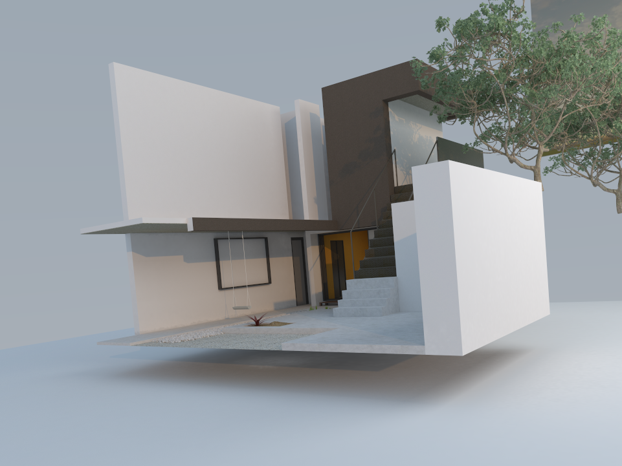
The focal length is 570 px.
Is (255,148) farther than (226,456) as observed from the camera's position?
Yes

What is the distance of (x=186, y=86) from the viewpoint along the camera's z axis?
14.0 meters

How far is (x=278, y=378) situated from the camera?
954 centimetres

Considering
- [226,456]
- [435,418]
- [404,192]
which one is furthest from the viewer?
[404,192]

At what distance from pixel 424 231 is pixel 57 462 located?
16.3ft

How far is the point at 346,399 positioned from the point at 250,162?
363 inches

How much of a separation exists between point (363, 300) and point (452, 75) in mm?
5003

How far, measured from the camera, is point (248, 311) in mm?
14957

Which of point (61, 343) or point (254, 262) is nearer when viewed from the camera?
point (254, 262)

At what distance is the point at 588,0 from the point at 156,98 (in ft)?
58.9

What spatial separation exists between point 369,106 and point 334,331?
7.20 meters

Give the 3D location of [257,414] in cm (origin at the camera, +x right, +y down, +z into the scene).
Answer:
(-69, 236, 725)

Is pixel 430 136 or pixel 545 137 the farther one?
pixel 430 136

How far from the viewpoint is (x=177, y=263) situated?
1319 centimetres

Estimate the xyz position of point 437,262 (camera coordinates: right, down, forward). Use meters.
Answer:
(1.55, 0.37, 7.02)

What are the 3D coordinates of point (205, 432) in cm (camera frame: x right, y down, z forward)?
(-126, 238, 660)

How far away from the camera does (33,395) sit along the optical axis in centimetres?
979

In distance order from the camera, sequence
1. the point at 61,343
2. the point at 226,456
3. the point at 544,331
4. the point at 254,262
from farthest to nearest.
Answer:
the point at 61,343
the point at 254,262
the point at 544,331
the point at 226,456

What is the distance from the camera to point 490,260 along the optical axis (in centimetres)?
789

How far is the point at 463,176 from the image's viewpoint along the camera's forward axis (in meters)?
7.29

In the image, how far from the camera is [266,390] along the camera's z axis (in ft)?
28.4

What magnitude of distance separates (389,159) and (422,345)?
806 centimetres

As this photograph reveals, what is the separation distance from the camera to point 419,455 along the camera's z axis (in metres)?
5.27
